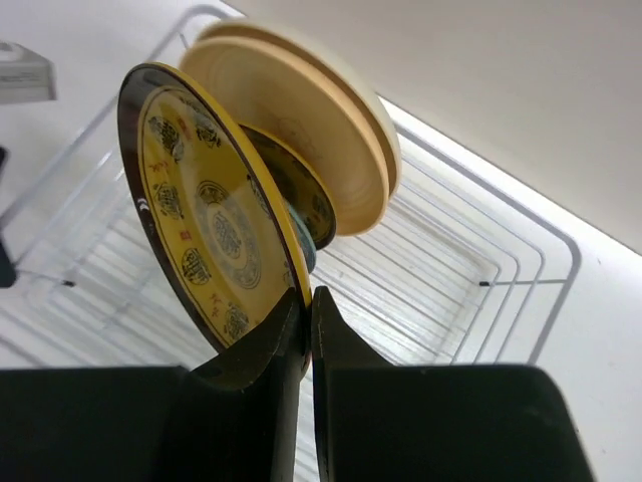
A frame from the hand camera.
Query: Tell me how far into the scene the surface at (502, 319) sits, measured from the camera. (in cm) Digits only.
Result: 43.8
Query: Tell me how far into the scene the surface at (255, 38) sits, measured from the camera. (in cm) Digits only.
Result: 25.1
Query: Tell me how far into the scene the surface at (557, 226) sits, measured from the camera. (in cm) Digits only.
Result: 47.5
Query: Tell me how far into the scene the surface at (180, 325) sits, measured from the camera. (in cm) Digits only.
Result: 39.3
